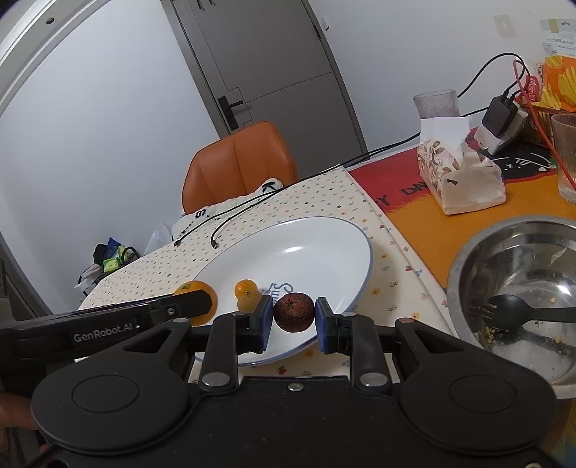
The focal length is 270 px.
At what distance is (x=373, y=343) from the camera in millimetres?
75

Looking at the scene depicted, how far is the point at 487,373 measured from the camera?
0.049 meters

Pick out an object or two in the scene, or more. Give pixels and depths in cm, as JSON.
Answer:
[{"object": "tissue pack", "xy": [457, 172], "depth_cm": 25.7}, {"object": "dark red fruit", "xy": [293, 313], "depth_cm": 12.3}, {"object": "black fork", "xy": [504, 310], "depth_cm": 14.5}, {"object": "steel bowl", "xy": [468, 259], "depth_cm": 15.8}, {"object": "small orange fruit", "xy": [246, 289], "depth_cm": 26.9}, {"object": "white plate", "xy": [306, 244], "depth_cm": 31.3}]

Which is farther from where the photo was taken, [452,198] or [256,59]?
[256,59]

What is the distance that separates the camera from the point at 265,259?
32.7 centimetres

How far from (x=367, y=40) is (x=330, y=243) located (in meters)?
1.184

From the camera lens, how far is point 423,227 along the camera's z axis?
28.7cm

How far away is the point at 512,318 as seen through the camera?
13.7 cm

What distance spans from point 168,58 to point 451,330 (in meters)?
1.954

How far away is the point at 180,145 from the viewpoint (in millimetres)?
1610

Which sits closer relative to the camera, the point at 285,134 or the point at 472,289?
the point at 472,289

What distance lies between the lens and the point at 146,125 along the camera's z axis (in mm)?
1505

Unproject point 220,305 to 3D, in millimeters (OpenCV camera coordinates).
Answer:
(-85, 77, 291)

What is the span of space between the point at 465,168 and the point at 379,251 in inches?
5.54

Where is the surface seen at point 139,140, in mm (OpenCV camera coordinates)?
(-1082, -671, 1539)

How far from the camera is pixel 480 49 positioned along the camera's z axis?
0.442 meters

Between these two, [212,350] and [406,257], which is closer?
[212,350]

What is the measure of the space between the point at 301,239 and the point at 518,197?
0.288 metres
